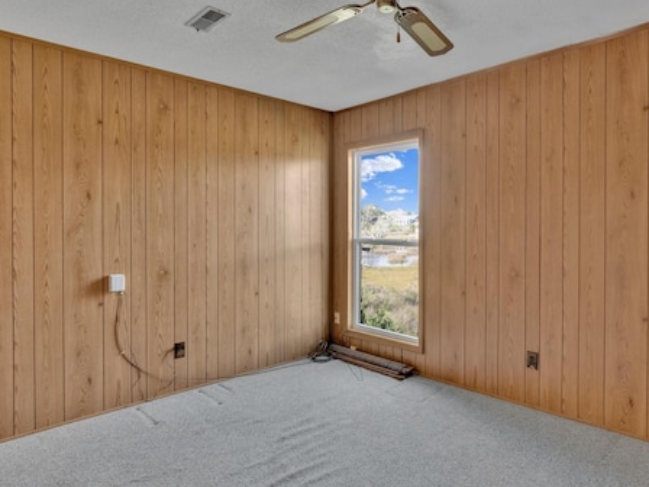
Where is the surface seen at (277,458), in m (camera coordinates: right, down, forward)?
(-0.25, 1.17, 2.47)

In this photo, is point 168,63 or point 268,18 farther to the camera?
point 168,63

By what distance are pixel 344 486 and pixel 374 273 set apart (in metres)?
2.29

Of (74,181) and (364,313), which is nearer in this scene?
(74,181)

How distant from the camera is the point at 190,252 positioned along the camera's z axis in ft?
11.6

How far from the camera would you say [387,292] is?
4.14m

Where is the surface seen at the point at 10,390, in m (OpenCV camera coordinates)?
(-1.88, 0.88, 2.81)

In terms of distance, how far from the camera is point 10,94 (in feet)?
9.09

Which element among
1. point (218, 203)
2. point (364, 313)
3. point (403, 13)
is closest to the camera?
point (403, 13)

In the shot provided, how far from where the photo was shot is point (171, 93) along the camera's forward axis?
134 inches

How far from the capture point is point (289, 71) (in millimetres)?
3299

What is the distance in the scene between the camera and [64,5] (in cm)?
235

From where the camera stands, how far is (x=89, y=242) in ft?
10.1

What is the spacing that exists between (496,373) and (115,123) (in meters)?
3.25

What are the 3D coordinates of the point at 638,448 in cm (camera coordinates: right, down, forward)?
(177, 115, 242)

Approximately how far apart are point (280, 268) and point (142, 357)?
136cm

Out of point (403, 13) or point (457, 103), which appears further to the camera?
point (457, 103)

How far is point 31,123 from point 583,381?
3.83 meters

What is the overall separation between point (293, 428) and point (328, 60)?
2445mm

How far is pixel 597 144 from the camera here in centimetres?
266

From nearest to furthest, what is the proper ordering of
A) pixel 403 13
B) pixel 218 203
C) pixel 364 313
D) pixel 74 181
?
pixel 403 13 < pixel 74 181 < pixel 218 203 < pixel 364 313

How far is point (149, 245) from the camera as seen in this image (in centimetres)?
334

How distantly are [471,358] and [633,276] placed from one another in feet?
4.21
